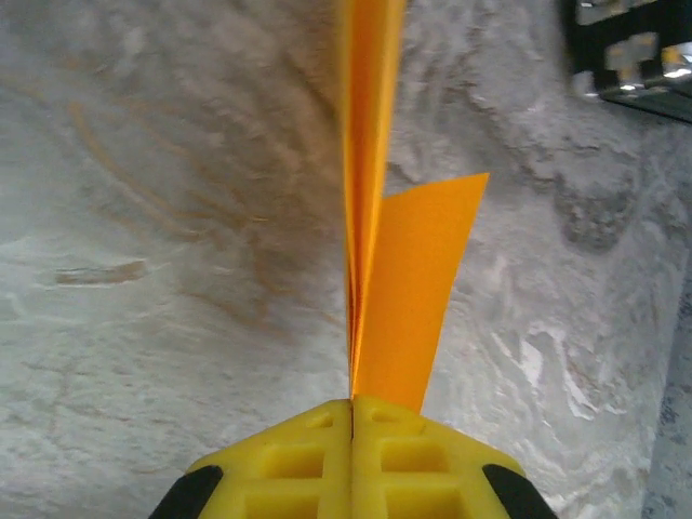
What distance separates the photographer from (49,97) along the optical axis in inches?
4.61

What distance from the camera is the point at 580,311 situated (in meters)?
0.29

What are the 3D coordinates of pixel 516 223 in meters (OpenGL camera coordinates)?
(0.097, 0.021, -0.243)

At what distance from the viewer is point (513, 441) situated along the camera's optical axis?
0.26m

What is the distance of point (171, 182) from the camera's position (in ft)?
0.45

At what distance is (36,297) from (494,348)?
0.21m

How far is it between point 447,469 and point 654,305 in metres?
0.39

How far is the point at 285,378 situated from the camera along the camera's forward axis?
6.49 inches

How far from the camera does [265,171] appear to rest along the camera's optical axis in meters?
0.15

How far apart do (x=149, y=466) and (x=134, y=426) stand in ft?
0.05

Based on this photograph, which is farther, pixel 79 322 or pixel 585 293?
pixel 585 293

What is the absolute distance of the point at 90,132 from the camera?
0.404 feet

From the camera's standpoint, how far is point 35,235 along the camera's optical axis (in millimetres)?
117

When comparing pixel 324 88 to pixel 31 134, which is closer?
pixel 31 134

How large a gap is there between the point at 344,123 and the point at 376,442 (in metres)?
0.13

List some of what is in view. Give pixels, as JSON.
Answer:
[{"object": "paper", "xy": [368, 130]}]

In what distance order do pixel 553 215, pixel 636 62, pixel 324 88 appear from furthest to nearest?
pixel 553 215, pixel 636 62, pixel 324 88

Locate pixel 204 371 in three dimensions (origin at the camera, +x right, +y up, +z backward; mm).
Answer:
(-50, -39, -147)
